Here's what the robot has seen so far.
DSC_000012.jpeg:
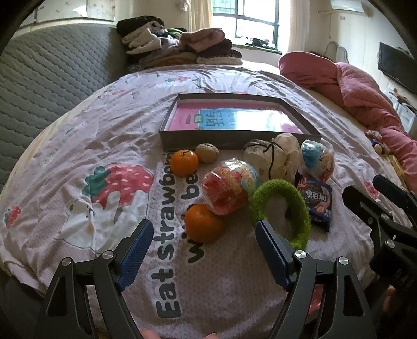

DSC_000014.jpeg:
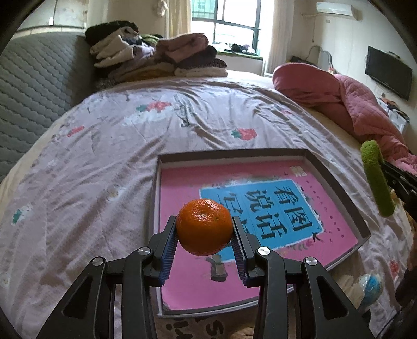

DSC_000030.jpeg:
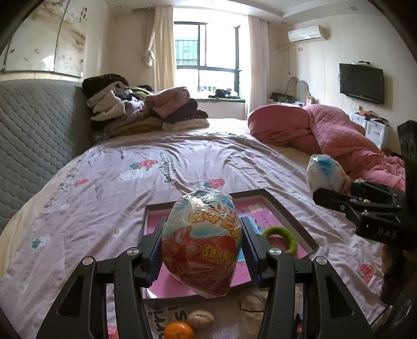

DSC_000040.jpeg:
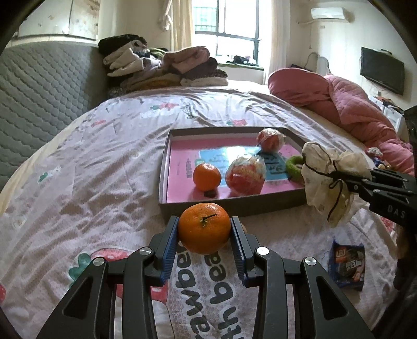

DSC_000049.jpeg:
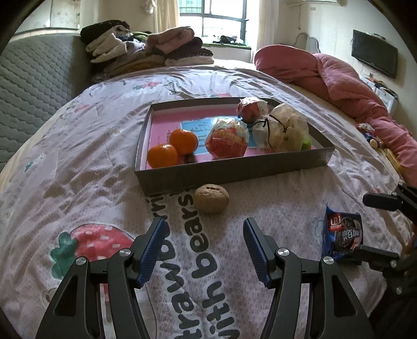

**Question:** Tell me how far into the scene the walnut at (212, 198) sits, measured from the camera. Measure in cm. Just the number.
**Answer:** 14.7

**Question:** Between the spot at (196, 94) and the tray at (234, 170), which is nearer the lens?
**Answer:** tray at (234, 170)

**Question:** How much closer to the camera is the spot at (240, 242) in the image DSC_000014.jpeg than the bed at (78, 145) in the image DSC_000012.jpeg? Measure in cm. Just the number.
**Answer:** 18.3

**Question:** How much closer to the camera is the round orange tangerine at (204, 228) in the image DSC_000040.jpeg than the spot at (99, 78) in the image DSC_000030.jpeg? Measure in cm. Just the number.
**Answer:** 84.7

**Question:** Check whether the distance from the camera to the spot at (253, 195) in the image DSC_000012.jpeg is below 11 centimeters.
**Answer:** No.

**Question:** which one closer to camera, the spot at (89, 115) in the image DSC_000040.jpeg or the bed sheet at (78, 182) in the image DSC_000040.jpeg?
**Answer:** bed sheet at (78, 182) in the image DSC_000040.jpeg

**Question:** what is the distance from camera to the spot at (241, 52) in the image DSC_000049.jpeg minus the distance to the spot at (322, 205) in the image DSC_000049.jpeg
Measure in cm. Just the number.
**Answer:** 205.8

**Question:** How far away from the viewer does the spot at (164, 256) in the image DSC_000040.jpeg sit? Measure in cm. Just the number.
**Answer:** 7.2

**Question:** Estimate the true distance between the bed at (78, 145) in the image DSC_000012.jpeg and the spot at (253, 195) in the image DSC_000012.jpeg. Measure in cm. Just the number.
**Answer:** 36.6

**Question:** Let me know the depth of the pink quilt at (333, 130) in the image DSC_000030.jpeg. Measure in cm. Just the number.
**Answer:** 59.7

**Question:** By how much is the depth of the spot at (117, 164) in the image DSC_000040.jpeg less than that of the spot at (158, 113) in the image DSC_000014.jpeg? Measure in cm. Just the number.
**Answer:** 14.3

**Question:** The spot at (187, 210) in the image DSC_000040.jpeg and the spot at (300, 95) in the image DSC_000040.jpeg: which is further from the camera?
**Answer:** spot at (300, 95) in the image DSC_000040.jpeg

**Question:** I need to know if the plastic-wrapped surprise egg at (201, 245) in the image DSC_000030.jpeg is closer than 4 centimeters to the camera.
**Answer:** No.

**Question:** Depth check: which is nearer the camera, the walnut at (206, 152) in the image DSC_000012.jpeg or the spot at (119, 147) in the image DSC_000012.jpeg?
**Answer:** walnut at (206, 152) in the image DSC_000012.jpeg

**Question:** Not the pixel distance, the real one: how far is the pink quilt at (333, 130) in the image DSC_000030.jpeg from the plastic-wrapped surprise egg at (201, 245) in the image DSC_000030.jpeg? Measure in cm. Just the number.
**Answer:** 87.3

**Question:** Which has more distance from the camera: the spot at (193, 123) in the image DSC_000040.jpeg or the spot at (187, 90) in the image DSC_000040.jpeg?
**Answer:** spot at (187, 90) in the image DSC_000040.jpeg

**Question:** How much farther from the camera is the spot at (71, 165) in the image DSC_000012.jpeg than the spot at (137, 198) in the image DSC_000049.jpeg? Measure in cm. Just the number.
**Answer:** 4.8

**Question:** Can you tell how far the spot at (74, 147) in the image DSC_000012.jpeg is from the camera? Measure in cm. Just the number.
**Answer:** 26.7

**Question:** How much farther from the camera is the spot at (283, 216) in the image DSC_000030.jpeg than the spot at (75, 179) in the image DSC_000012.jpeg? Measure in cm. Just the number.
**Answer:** 14.0

